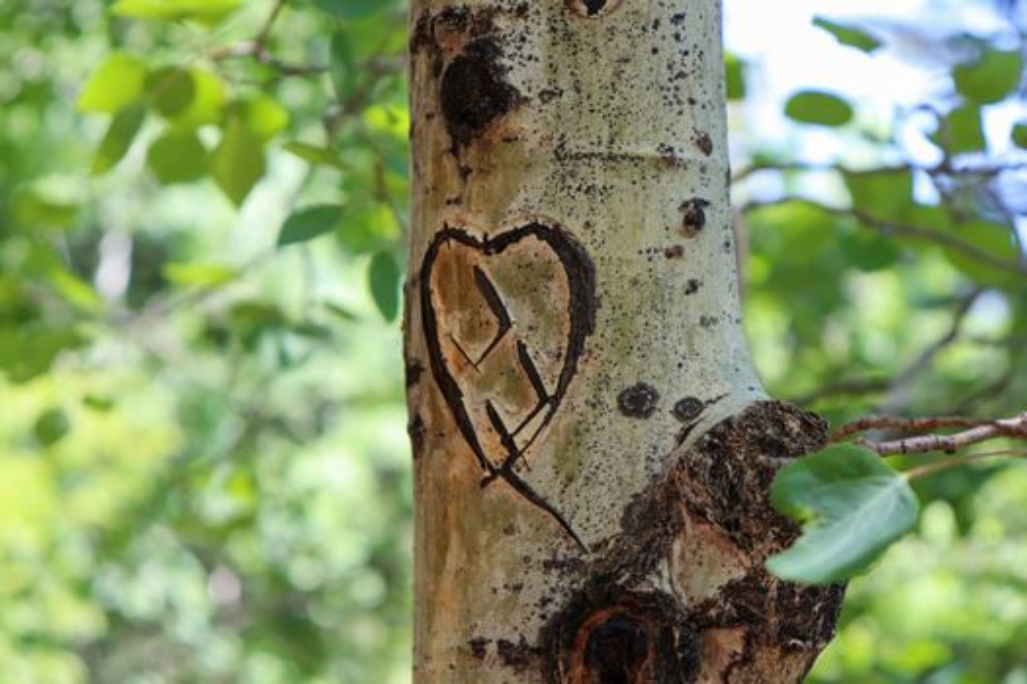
Question: In the real world, how wide is the carved heart, in cm?
Answer: 6.4 cm.

Question: Work out how far the carved heart at (505,333) is from the green leaf at (840,513). [cm]
Answer: 18.1 cm.

Question: width of the green leaf at (840,513), in cm?
Answer: 4.3 cm.

